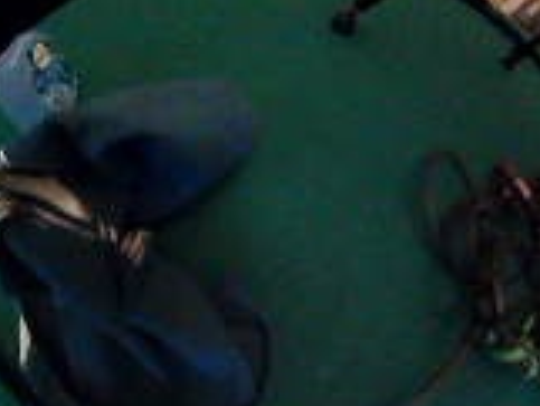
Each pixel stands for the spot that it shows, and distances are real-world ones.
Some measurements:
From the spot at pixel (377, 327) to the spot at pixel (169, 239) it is 0.203 m.
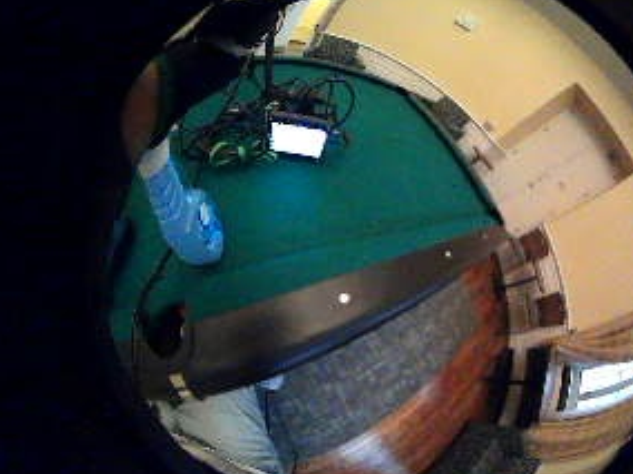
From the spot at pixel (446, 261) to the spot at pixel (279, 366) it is 0.362 m.
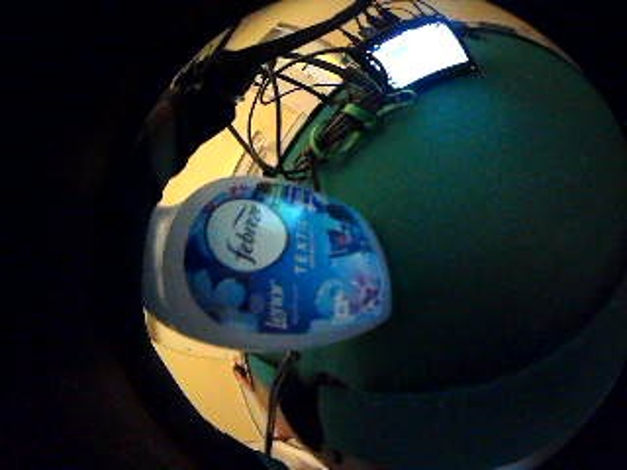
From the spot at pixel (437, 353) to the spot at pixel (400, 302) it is 0.045 m.
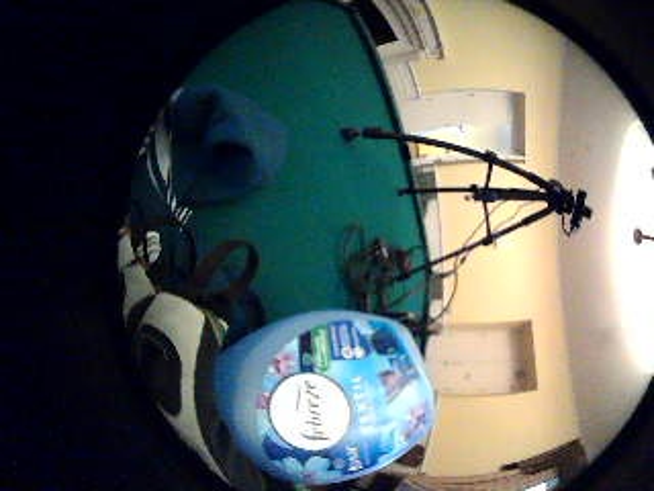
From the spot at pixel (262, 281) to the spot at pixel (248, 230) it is 0.068 m.
